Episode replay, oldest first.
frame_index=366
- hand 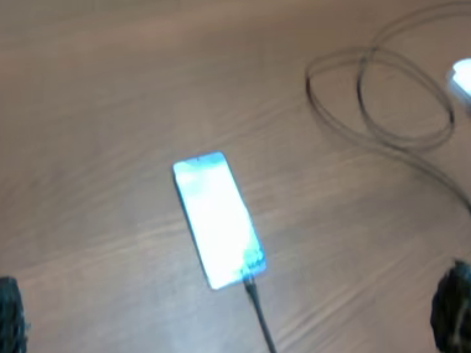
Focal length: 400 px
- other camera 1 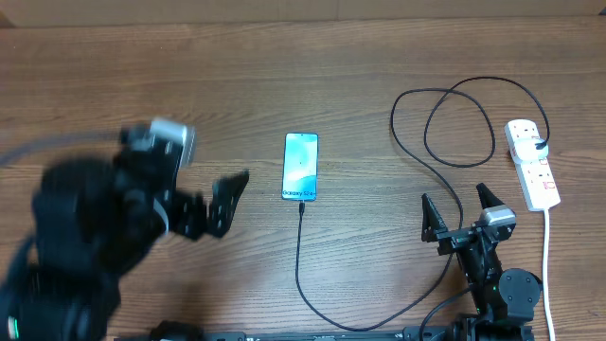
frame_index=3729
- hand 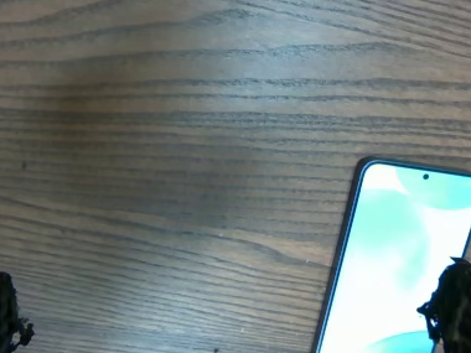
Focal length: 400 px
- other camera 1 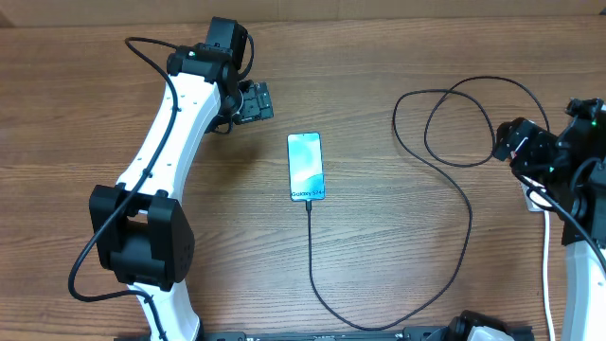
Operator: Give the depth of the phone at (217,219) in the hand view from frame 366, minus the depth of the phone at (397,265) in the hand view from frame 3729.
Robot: 269 millimetres.
